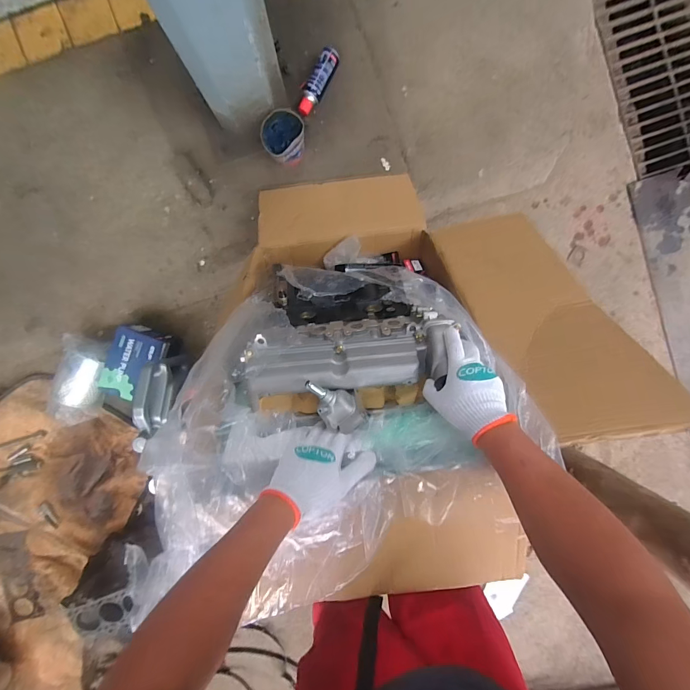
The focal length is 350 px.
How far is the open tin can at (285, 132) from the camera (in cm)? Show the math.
Edges: (282, 108), (282, 162)
True size ≈ 16.3 cm
Apparent size = 162 - 108 = 54 px
Depth = focal length × true size / apparent size = 350 × 16.3 / 54 = 105.6 cm
